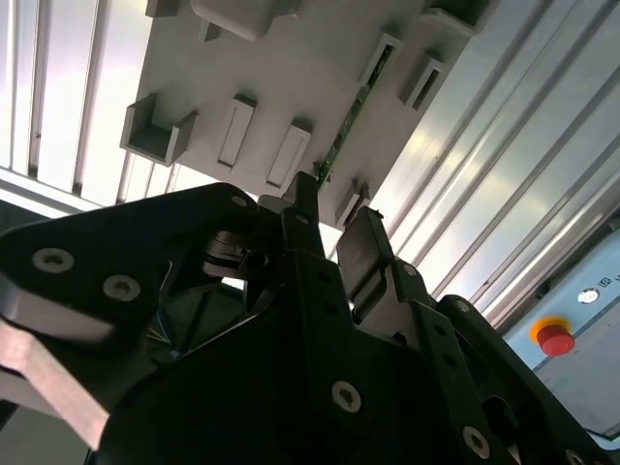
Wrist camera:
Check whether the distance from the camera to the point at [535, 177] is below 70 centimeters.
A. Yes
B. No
A. Yes
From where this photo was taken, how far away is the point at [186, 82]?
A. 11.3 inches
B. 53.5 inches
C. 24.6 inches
A. 11.3 inches
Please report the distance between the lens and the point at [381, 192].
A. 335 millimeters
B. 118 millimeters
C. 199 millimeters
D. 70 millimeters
A. 335 millimeters
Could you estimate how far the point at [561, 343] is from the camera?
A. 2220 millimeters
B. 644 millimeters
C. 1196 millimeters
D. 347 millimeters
D. 347 millimeters
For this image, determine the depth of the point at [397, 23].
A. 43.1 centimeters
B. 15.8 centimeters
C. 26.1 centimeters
C. 26.1 centimeters
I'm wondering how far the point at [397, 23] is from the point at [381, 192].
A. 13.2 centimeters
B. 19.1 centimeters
A. 13.2 centimeters
